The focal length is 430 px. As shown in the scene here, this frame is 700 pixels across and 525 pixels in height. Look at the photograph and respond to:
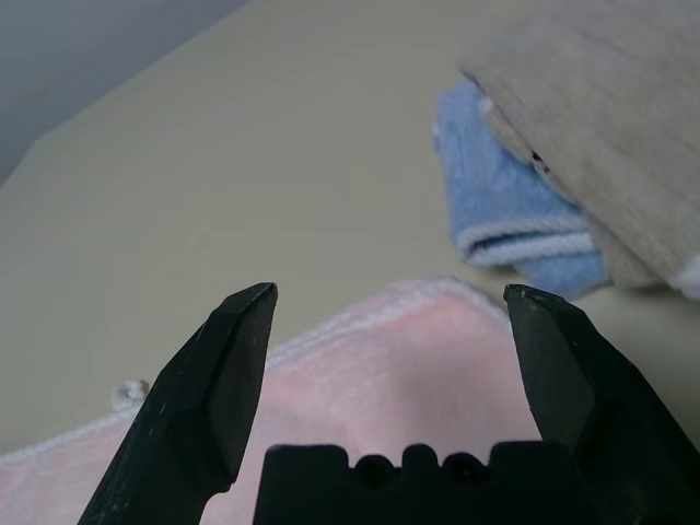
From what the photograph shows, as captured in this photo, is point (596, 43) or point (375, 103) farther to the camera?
point (375, 103)

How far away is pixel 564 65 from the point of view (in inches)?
7.16

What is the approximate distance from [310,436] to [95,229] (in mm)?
451

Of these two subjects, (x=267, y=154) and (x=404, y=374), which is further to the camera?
(x=267, y=154)

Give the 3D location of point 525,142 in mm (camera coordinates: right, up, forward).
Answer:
(77, 51, 181)

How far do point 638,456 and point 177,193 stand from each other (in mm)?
483

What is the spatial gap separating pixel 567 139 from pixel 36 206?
85.5cm

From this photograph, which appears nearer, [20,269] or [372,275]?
[372,275]

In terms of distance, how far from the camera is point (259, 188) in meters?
0.396

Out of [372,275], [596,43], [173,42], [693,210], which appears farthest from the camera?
[173,42]

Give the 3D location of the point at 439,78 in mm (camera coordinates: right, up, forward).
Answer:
(80, 157, 363)

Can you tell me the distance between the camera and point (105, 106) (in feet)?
3.185

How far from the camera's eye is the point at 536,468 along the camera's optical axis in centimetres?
6.2

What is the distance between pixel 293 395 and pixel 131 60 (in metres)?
1.131

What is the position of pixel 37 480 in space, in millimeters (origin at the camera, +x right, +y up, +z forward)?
(-215, -152, 297)

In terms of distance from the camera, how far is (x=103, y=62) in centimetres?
105.9

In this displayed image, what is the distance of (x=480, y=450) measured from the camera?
0.181 m

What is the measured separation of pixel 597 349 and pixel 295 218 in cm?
27.6

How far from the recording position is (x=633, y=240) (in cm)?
14.1

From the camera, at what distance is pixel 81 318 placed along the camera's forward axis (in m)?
0.411

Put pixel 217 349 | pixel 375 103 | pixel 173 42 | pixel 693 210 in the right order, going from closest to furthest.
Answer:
pixel 217 349 < pixel 693 210 < pixel 375 103 < pixel 173 42

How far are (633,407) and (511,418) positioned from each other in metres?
0.120

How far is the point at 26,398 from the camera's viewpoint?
0.371 m
